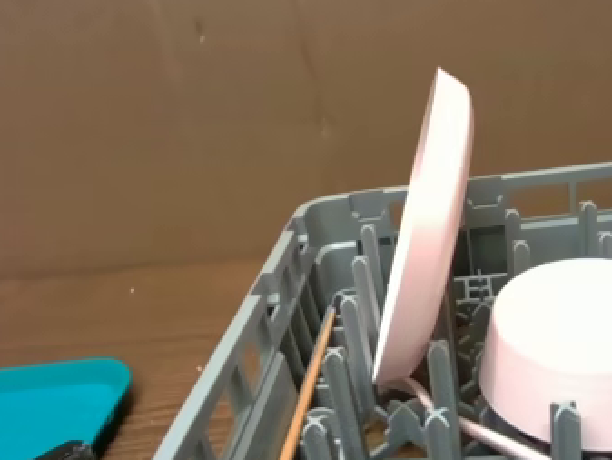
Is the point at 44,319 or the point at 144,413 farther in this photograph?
the point at 44,319

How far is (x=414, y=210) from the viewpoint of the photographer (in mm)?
264

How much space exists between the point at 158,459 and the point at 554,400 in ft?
0.571

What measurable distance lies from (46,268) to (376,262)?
47.7 centimetres

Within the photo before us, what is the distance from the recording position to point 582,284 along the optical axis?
0.976 feet

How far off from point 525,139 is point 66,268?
0.556 metres

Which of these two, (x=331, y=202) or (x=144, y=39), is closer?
(x=331, y=202)

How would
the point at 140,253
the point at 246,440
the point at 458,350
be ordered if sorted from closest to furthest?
the point at 246,440, the point at 458,350, the point at 140,253

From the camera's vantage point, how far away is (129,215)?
70.0 cm

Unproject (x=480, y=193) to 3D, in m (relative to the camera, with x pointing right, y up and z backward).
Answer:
(0.140, 0.029, -0.459)

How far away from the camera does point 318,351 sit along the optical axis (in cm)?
43.3

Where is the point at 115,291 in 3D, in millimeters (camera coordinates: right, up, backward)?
(-206, -69, -673)

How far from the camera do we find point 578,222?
442 mm

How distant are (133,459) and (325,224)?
224mm

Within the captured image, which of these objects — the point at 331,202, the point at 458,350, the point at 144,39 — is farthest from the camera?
the point at 144,39

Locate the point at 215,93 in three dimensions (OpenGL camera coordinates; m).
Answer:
(-0.089, 0.136, -0.615)

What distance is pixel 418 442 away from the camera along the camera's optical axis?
326 mm

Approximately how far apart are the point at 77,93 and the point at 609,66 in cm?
52.9

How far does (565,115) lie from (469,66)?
104mm

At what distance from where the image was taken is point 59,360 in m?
0.551

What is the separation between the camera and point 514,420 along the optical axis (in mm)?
276

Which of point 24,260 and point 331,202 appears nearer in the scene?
point 331,202

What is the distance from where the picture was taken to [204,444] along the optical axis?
26.2 centimetres
